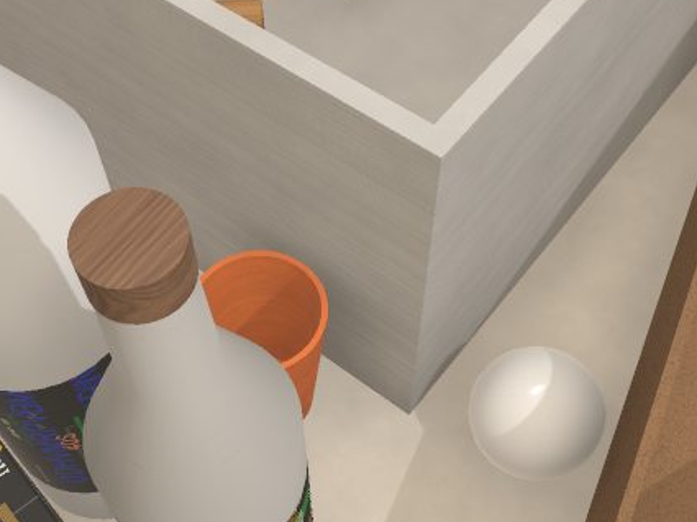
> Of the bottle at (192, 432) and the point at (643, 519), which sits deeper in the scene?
point at (643, 519)
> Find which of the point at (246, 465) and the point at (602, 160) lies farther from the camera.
point at (602, 160)
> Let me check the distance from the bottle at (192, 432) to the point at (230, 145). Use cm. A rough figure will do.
19
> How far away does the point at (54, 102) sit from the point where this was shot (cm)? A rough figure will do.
34
